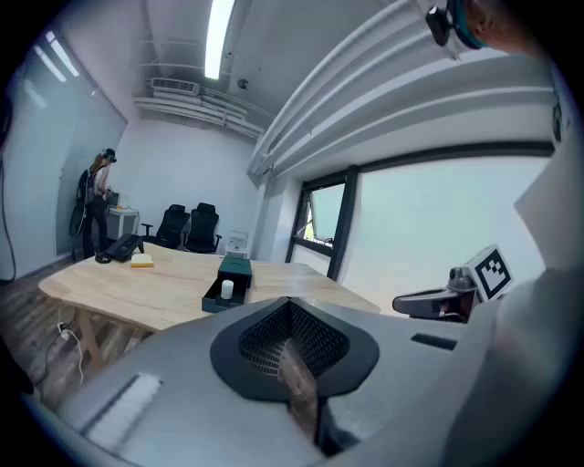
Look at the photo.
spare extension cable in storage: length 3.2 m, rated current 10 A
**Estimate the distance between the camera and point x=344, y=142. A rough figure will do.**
Depth: 105 cm.

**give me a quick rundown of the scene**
It's a white-walled room with a light wood table holding a dark box with a white cylindrical item in it. Two office chairs are near the back wall and a person stands at the left by a glassy panel. A grey surface with a black mesh piece fills the foreground, and a black-and-white square marker is on the right.

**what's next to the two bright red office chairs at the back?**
The chairs are black, not red; a small white unit is beside them.

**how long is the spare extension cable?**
3.2 m

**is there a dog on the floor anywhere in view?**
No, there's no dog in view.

